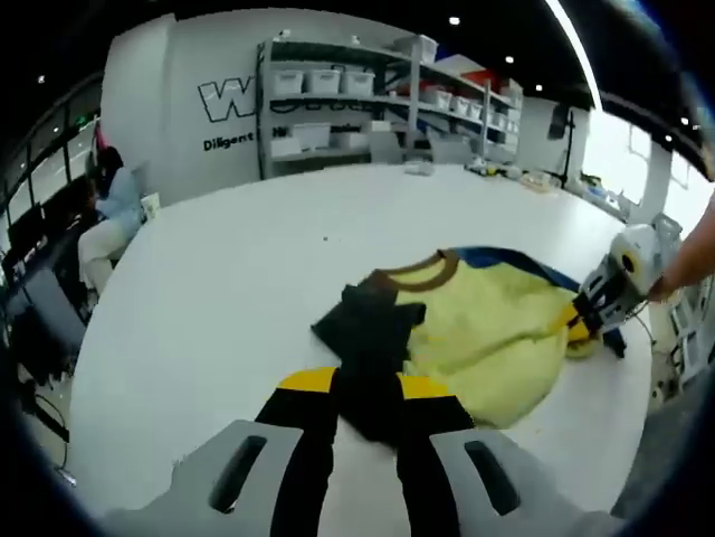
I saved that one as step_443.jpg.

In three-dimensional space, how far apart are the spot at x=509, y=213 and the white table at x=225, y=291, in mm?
721 mm
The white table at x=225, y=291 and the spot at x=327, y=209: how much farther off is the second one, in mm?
248 mm
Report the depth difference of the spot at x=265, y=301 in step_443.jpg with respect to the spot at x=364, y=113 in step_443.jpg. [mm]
-2200 mm
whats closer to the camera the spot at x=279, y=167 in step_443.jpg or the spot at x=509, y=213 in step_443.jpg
The spot at x=509, y=213 in step_443.jpg
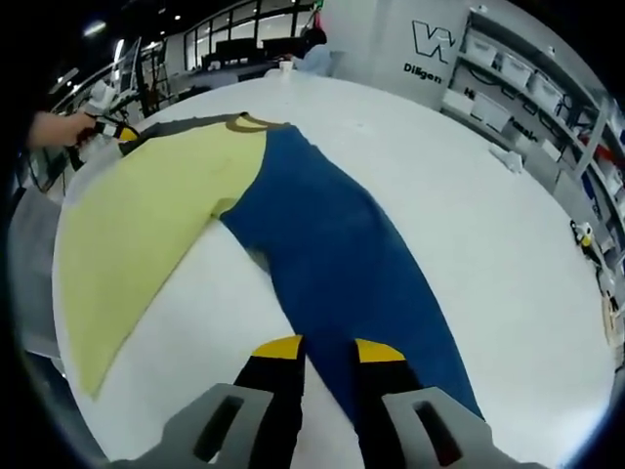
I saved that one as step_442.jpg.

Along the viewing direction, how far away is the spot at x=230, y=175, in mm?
210 mm
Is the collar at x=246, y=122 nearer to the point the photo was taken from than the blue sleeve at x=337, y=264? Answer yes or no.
No
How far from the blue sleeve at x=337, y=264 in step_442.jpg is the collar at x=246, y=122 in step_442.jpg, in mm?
319 mm
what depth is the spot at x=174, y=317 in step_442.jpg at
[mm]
116 mm
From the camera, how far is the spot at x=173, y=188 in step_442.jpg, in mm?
195 mm
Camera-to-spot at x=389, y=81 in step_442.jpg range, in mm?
1792 mm
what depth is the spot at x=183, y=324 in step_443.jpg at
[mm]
226 mm
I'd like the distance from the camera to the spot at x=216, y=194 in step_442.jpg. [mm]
190 mm
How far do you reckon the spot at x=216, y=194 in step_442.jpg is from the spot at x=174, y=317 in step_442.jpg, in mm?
128 mm
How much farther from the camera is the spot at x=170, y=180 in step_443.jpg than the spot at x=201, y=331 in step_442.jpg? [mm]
1536 mm
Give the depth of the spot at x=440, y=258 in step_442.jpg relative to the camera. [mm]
174 mm
